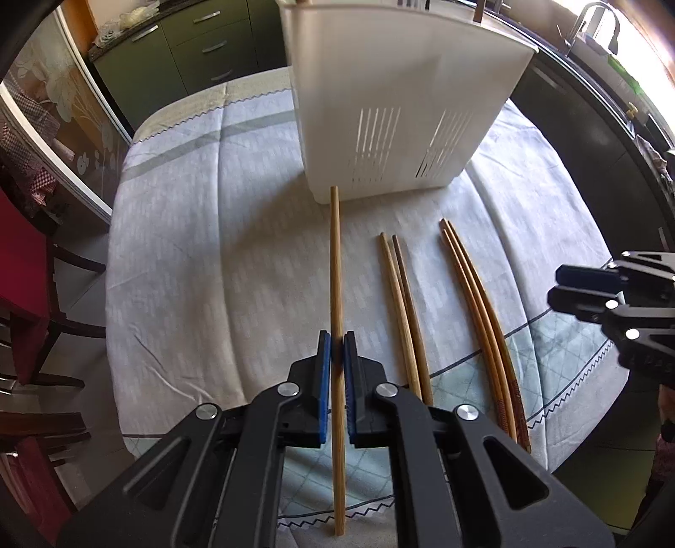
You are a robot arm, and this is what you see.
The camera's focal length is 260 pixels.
Can you estimate how far the bin at x=400, y=105 is from the point at x=481, y=355 in centimetres? Format: JSON
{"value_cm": 18.3}
Along the viewing direction, how far away is the bin at x=400, y=105 in centimetres? Format: JSON
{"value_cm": 11.7}
Estimate the camera's range to the point at x=328, y=53. (Unit: centimetres) Format: JSON
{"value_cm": 8.0}
Estimate how far from the lens the point at x=177, y=378 is. (Unit: centimetres) Format: JSON
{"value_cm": 16.3}
Now determine: the point at x=420, y=310 or the point at x=213, y=71, which is farther from the camera? Format: JSON
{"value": "point at x=213, y=71"}
need distance the point at x=177, y=378 to the point at x=420, y=310
(Unit: centimetres) Format: JSON
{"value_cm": 19.4}
Estimate the camera's range to the point at x=124, y=371. (Unit: centimetres) Format: JSON
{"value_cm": 16.0}
